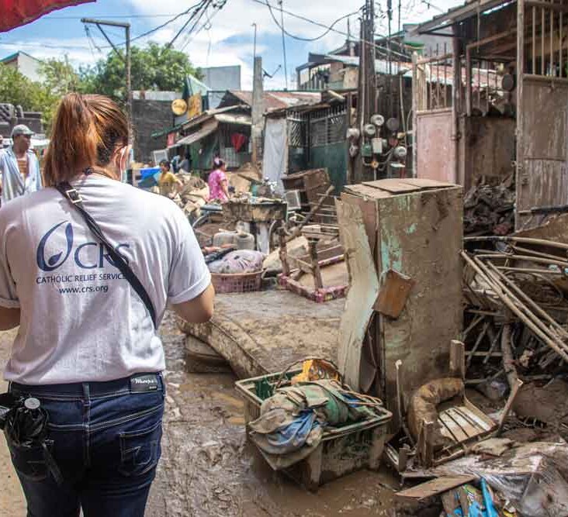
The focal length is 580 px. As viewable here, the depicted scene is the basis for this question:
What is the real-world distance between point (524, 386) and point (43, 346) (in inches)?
127

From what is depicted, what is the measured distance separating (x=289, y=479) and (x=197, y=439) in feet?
2.83

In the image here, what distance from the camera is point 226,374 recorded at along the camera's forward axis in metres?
5.10

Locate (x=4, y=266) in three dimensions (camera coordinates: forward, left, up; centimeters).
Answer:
(162, 78, -2)

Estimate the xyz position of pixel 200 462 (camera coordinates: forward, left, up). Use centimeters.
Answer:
(360, 52, -127)

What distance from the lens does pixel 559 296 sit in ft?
13.7

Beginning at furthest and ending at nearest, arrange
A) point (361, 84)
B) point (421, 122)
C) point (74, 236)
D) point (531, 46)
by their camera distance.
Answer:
1. point (361, 84)
2. point (421, 122)
3. point (531, 46)
4. point (74, 236)

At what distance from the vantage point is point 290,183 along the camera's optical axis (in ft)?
46.1

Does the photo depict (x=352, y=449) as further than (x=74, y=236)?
Yes

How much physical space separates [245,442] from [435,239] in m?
1.79

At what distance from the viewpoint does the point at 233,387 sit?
4805mm

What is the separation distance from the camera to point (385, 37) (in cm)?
1434

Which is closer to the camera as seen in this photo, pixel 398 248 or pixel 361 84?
pixel 398 248

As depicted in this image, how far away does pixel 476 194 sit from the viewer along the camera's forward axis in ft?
25.4

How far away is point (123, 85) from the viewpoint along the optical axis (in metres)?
33.1

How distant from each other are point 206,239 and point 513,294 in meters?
7.16

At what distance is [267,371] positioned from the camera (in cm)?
400

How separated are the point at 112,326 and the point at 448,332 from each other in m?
2.66

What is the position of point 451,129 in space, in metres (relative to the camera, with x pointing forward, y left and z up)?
(8.86, -2.56, 1.98)

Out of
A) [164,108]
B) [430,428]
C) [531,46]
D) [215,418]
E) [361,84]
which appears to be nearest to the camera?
[430,428]

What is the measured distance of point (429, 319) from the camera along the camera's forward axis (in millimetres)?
3627

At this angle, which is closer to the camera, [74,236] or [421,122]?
[74,236]

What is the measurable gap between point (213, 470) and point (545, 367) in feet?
7.79
